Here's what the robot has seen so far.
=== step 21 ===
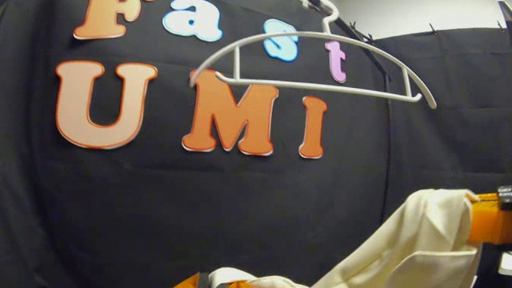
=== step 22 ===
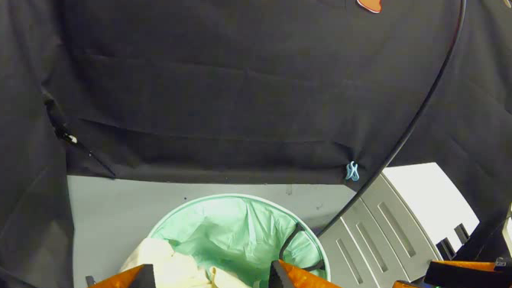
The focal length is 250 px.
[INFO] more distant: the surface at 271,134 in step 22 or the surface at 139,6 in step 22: surface at 271,134 in step 22
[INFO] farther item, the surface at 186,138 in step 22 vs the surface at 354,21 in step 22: surface at 186,138 in step 22
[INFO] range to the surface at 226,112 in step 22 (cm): 80.5
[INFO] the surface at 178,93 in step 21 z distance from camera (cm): 71.3
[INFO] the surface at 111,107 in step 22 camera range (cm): 71.5
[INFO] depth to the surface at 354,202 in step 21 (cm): 107.2
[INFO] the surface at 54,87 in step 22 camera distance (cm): 58.4
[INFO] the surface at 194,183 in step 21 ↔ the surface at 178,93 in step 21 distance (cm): 31.7
